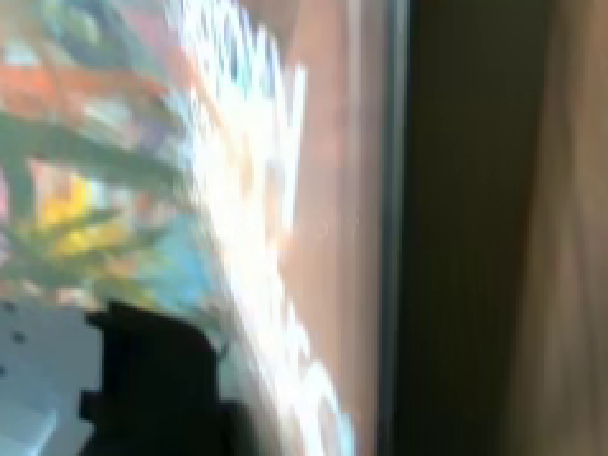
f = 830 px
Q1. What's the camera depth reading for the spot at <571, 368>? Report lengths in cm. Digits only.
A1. 36.3

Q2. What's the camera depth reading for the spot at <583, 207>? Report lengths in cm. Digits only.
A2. 38.9

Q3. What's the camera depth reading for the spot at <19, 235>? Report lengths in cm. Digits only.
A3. 123.8

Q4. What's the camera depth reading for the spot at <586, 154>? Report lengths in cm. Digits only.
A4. 39.9

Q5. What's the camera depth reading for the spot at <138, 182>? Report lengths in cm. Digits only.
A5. 112.6

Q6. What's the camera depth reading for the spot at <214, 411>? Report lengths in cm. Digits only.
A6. 37.4

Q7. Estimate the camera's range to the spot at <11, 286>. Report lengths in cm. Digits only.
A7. 135.5

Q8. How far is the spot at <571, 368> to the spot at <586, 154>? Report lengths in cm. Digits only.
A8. 10.2

